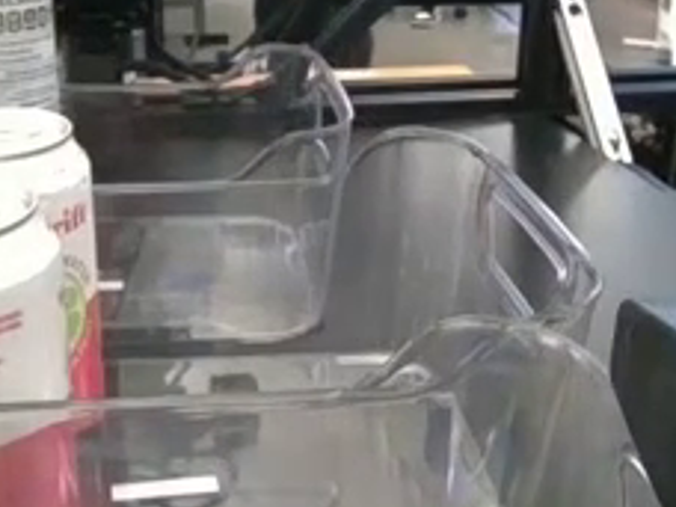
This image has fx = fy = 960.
<question>Hey, which is nearer the camera, the spot at (13, 152) or the spot at (656, 108)?</question>
<answer>The spot at (13, 152)</answer>
<question>Hey, which is nearer the camera, the spot at (360, 443) or the spot at (342, 321)?</question>
<answer>The spot at (360, 443)</answer>
<question>Hey, which is nearer the camera, the spot at (170, 339) or the spot at (48, 369)?</question>
<answer>The spot at (48, 369)</answer>
<question>does the spot at (146, 318) exceed 90 cm in distance from the camera
(yes/no)</question>
<answer>No</answer>
<question>How far is the spot at (656, 108) from the spot at (48, 369)?</question>
<answer>About 66.7 cm</answer>
<question>Between the spot at (342, 321) and the spot at (360, 443), how far is it?</question>
<answer>About 17.7 cm</answer>
